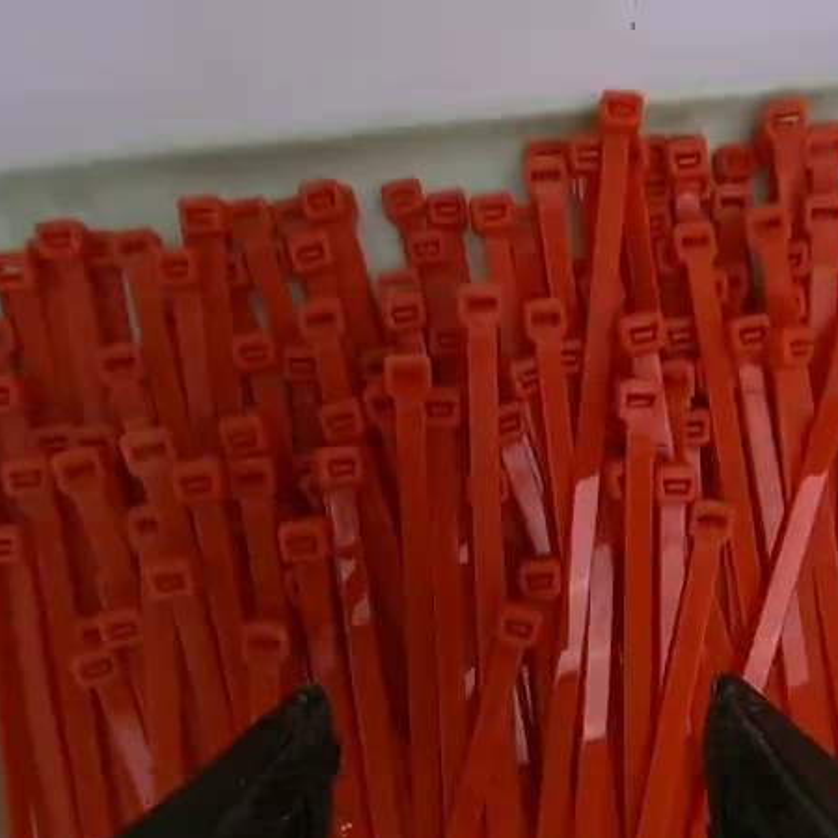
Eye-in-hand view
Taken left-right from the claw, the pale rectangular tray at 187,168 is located 7.3 cm left.
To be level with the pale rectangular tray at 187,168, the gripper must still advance 10.1 cm.
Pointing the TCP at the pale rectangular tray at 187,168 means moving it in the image up.
